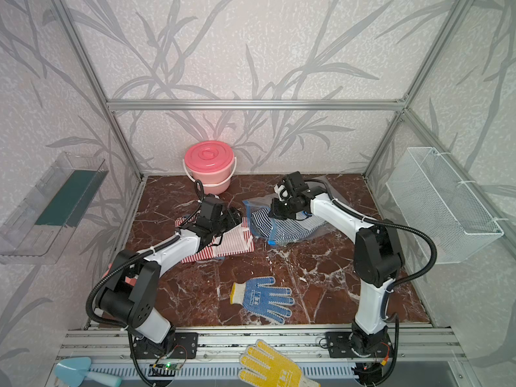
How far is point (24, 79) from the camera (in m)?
0.627
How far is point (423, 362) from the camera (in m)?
0.746
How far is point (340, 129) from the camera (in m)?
1.079
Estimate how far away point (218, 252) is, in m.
0.922
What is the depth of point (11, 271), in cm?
60.0
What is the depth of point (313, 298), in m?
0.847
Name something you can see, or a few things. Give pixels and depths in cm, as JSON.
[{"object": "yellow dotted work glove", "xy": [280, 370], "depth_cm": 70.6}, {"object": "blue dotted work glove", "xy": [257, 296], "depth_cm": 84.6}, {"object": "white wire mesh basket", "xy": [458, 226], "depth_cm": 61.5}]
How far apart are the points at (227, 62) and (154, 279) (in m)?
0.763
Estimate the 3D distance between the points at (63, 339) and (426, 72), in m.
1.519
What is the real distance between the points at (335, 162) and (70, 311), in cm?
126.2
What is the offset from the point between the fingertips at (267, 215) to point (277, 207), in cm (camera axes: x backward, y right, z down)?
9.6, 2.6, -3.5
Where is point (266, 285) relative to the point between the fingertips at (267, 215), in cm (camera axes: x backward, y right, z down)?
7.1, -0.8, 25.0
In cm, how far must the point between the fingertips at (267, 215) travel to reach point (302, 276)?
26.5
